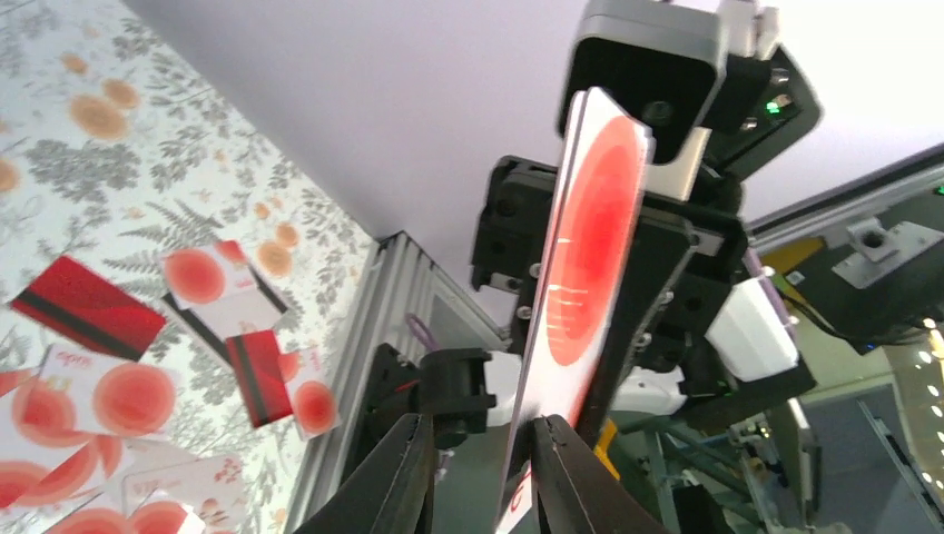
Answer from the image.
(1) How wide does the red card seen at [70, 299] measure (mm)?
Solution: roughly 50 millimeters
